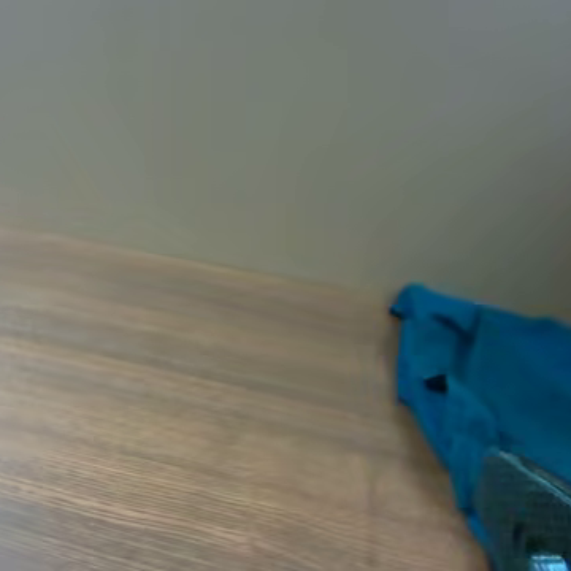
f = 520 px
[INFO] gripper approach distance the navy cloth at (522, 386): 28.2 centimeters
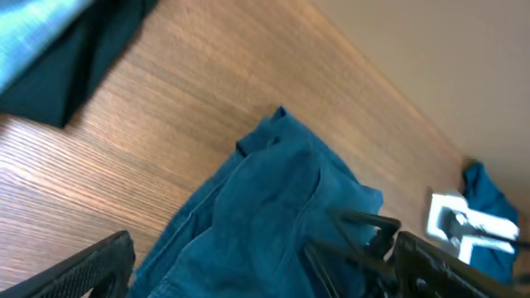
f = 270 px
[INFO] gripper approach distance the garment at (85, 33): 16.5 centimeters
